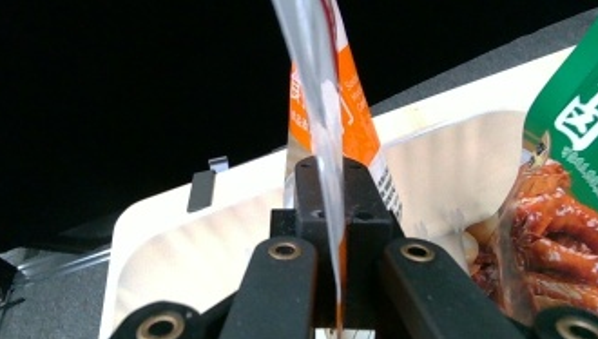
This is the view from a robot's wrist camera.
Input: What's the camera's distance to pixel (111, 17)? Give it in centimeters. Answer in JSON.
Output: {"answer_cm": 69.6}
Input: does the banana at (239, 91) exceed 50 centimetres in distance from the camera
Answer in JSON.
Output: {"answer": null}
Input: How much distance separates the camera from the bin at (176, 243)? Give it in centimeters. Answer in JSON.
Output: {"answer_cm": 21.6}
